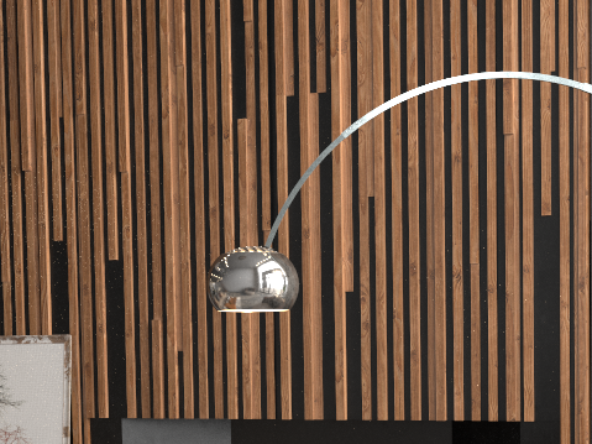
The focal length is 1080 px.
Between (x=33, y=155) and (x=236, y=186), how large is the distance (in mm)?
1212

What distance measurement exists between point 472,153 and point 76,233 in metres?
2.19

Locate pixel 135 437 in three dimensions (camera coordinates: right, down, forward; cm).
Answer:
(-87, 115, 579)

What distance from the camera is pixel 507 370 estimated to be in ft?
16.4

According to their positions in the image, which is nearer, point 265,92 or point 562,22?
point 562,22

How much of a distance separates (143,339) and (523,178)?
213 cm

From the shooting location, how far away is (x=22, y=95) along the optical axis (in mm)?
6111

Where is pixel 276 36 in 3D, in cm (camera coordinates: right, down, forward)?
(-9, -90, 560)

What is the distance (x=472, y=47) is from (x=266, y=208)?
1.26m

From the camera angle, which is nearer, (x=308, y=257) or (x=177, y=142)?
(x=308, y=257)

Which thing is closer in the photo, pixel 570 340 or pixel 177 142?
pixel 570 340

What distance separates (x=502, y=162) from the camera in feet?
16.9

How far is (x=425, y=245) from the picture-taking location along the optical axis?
5.23 m

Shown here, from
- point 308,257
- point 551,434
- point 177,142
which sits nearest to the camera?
point 551,434

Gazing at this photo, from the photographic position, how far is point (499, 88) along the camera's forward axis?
518 cm

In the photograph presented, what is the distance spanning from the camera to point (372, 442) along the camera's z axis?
5687mm

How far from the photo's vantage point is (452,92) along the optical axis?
5249mm

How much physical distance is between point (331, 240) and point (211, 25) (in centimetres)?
127

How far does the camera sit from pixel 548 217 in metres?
5.03

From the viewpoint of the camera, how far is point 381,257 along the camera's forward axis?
17.3 ft

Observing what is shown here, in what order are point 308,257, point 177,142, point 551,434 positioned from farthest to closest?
point 177,142 → point 308,257 → point 551,434

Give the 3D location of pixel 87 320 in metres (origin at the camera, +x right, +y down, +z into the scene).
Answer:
(-1.12, 0.53, 5.87)

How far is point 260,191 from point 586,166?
1616 mm
